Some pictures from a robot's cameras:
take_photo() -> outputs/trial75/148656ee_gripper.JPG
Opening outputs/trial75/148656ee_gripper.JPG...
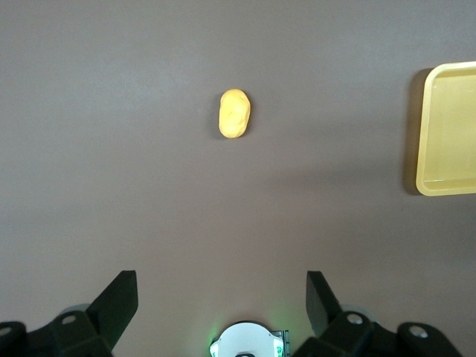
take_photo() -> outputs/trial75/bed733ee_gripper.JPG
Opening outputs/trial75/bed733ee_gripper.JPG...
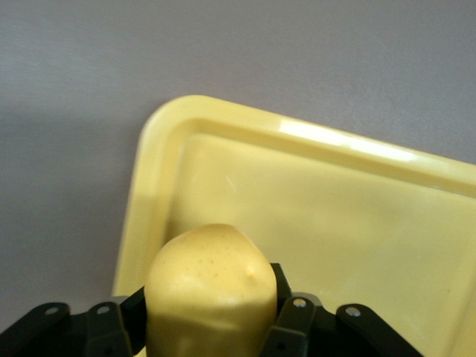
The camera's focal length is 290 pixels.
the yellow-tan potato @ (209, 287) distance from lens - 12.1 centimeters
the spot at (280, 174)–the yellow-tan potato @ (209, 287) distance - 12.8 centimeters
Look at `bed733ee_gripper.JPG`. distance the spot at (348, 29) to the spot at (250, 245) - 18.5 centimeters
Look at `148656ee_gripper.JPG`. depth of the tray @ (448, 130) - 58.4 centimeters
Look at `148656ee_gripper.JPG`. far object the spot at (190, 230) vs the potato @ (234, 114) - The spot at (190, 230)
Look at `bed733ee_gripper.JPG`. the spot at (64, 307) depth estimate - 10.8 centimeters
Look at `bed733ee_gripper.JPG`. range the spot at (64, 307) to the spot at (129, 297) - 2.3 centimeters
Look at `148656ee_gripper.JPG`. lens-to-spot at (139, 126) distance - 58.3 centimeters
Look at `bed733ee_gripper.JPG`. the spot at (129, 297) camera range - 12.0 centimeters
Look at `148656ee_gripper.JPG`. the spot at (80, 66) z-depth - 55.4 centimeters
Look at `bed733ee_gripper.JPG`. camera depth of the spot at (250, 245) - 14.3 centimeters
